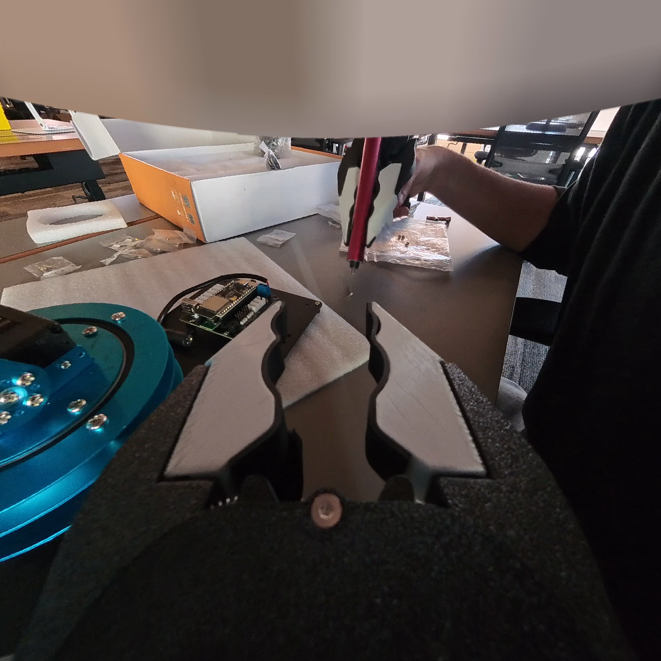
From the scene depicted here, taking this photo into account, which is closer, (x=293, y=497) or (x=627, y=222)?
(x=293, y=497)

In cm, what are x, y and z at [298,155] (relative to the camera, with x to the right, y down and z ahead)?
(-7.4, -40.5, 64.2)

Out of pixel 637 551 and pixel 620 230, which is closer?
pixel 637 551

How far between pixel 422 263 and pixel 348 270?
11.2cm

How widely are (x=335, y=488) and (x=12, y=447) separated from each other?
5.82 inches

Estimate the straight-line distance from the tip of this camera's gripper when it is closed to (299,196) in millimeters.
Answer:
418

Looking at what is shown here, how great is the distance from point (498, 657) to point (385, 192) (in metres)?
0.352

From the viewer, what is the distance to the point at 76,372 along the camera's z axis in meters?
0.125

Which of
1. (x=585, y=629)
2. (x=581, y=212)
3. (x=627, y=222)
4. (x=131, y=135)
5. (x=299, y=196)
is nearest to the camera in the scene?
(x=585, y=629)

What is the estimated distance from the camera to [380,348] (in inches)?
3.97

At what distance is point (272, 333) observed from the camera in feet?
0.353

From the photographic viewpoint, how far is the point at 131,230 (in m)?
0.453

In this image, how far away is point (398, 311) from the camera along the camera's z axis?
0.313 m

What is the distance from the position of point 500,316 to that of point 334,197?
0.406 meters

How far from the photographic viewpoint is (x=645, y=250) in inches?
6.78

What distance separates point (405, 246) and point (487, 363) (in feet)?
0.830

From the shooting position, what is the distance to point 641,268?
169 millimetres

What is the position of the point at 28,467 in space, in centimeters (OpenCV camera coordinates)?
(-10.5, 4.8, 9.6)

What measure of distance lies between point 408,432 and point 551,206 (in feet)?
1.569

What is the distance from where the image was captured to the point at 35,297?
0.296 metres

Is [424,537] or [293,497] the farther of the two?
[293,497]

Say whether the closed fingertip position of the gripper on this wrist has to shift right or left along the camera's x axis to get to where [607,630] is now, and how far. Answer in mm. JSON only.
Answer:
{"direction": "right", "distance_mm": 41}

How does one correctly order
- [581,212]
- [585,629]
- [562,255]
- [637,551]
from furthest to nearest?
[562,255]
[581,212]
[637,551]
[585,629]

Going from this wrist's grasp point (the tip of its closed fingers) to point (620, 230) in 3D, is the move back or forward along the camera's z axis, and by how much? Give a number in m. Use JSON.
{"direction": "forward", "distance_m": 0.082}

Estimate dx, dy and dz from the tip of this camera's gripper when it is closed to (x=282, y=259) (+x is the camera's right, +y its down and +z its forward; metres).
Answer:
(-0.069, -0.088, 0.244)

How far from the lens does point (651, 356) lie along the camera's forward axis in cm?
15.0

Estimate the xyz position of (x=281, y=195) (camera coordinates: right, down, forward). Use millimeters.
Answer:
(-83, -230, 472)
